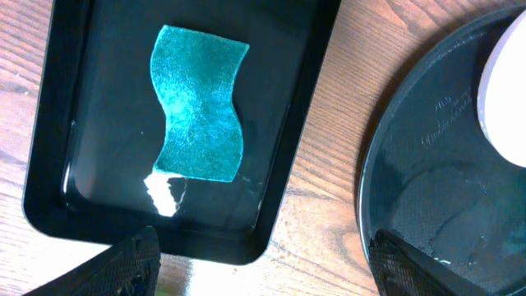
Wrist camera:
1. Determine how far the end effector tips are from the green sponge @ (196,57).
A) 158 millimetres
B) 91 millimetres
A
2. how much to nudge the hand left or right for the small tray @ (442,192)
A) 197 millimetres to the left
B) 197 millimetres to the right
B
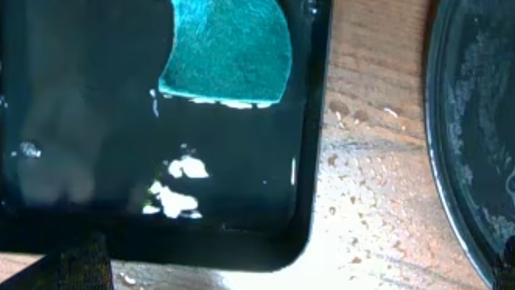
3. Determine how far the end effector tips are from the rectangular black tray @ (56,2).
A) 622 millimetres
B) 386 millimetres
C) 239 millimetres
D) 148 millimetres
C
